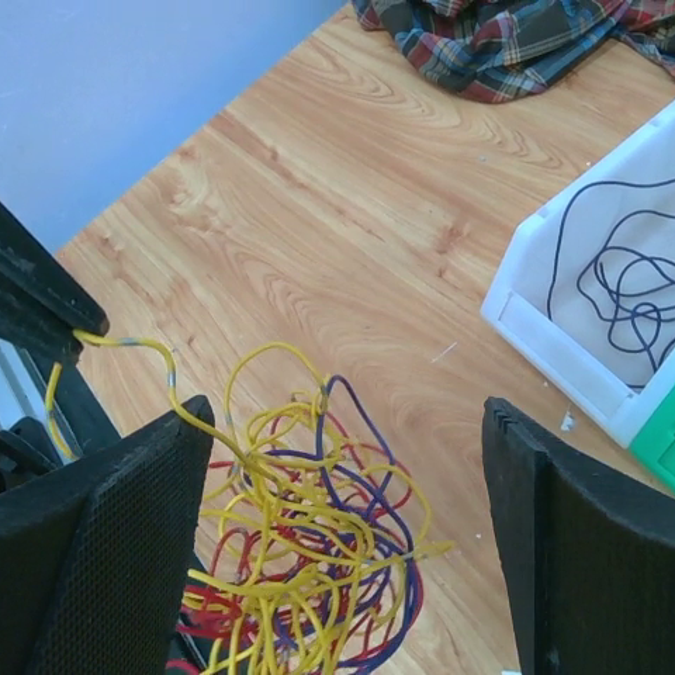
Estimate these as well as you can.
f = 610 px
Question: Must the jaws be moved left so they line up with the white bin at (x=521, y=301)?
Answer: no

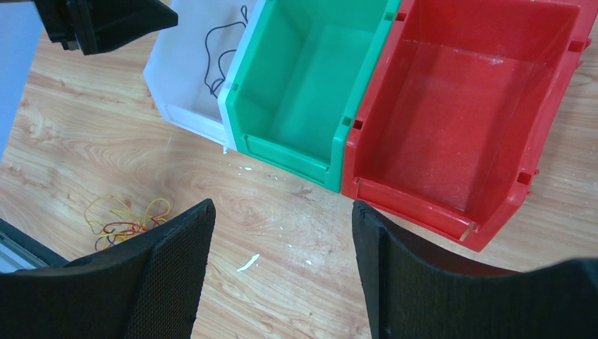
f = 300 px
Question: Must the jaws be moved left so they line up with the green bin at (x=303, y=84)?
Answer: no

